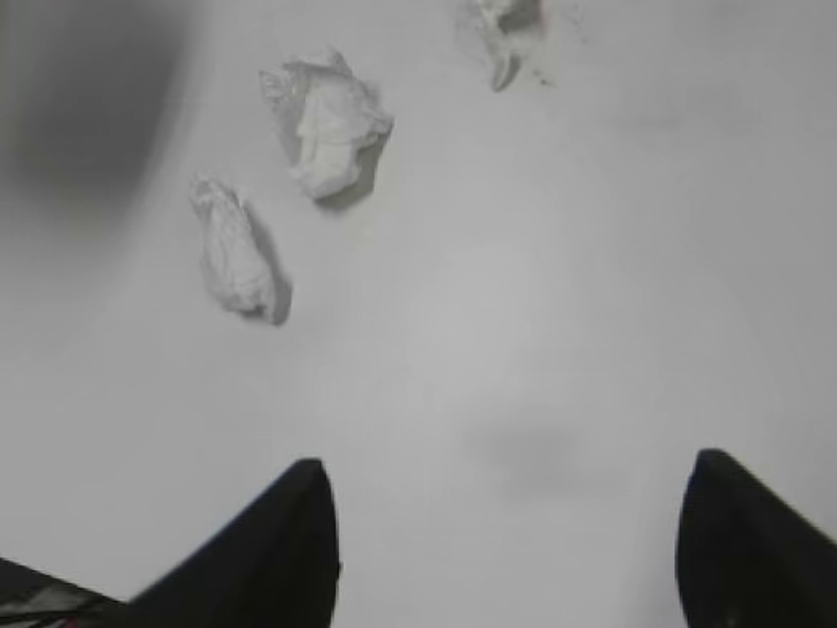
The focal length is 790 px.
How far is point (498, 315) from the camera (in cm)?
33.4
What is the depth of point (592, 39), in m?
0.341
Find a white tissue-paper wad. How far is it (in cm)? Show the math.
Pixel: (326, 113)
Edges: (280, 138), (378, 102)
Apparent size = √((378 - 280)² + (138 - 102)²) = 104 px
Physical size ≈ 4.5 cm
Distance = focal length × physical size / apparent size = 790 × 4.5 / 104 = 34.2 cm
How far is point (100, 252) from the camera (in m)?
0.380
